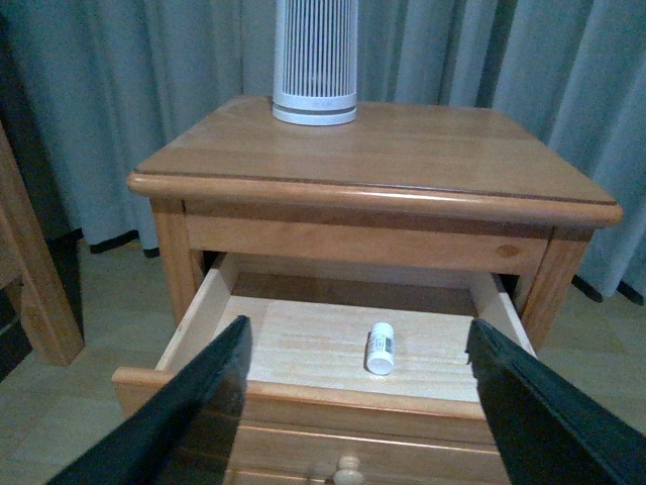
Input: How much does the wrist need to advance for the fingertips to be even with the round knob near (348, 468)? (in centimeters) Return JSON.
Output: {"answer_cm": 11.0}
